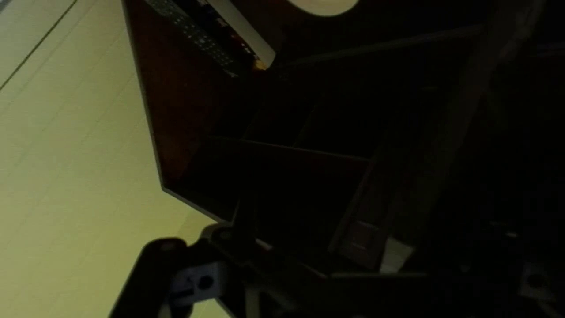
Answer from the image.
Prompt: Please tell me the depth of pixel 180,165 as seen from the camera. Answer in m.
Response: 0.567 m

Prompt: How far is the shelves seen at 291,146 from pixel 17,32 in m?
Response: 0.779 m

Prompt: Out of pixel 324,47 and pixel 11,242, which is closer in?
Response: pixel 324,47

